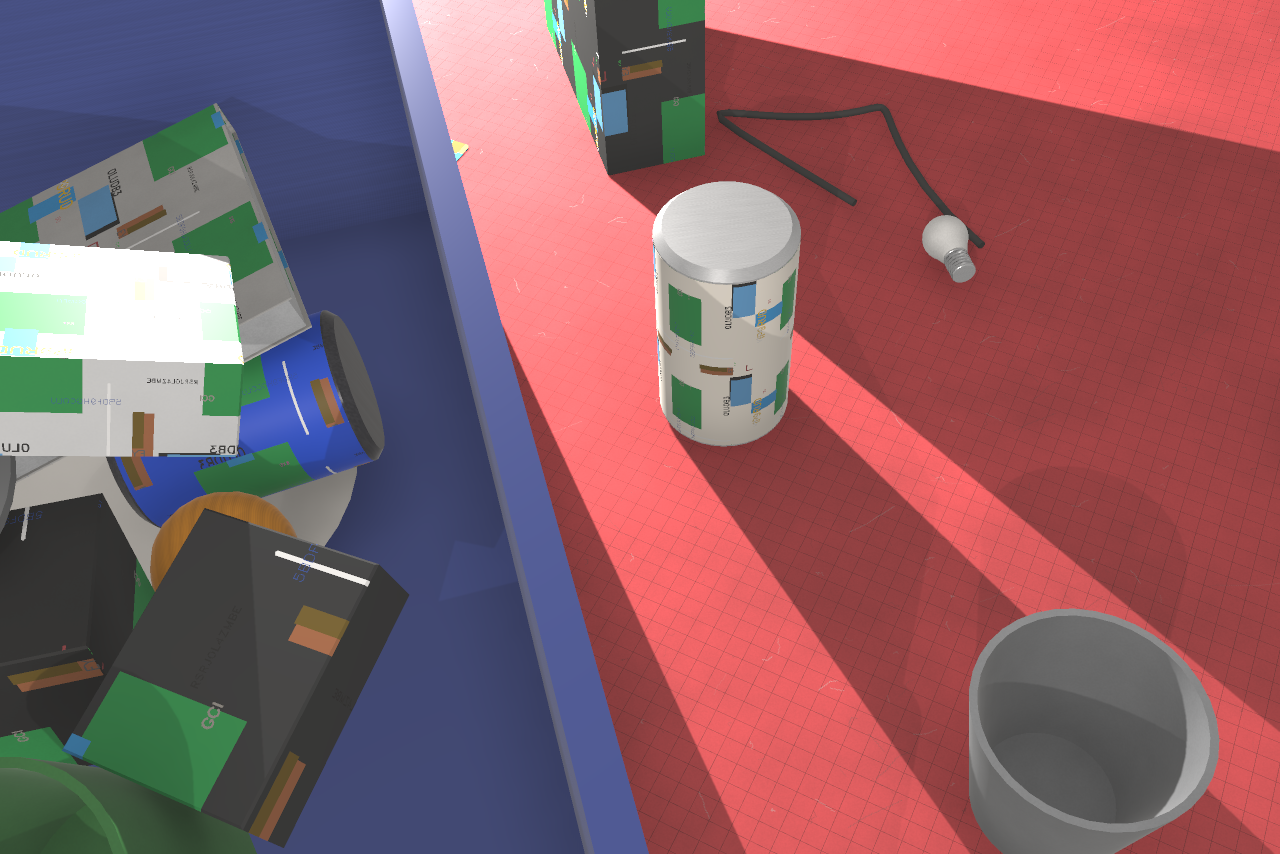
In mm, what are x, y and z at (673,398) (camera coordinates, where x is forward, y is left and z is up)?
(603, -17, 14)

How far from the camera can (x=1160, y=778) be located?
1.503 ft

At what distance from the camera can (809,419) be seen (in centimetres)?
62.6

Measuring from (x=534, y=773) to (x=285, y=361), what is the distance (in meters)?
0.209

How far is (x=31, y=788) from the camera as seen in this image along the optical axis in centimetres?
37.9

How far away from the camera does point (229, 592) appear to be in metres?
0.392

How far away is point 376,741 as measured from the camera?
522 millimetres

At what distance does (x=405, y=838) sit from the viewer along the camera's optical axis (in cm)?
49.5

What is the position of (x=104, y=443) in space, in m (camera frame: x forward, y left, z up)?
(0.414, 0.181, -0.006)

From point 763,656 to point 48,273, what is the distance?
1.073 ft

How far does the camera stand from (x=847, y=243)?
70.7 centimetres

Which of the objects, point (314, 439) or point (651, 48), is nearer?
point (314, 439)

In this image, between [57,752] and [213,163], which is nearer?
[57,752]

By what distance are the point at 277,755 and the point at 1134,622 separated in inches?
14.83

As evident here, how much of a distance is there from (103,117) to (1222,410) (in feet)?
1.947

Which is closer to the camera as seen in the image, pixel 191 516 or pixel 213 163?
pixel 191 516

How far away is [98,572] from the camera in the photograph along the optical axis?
42.8cm
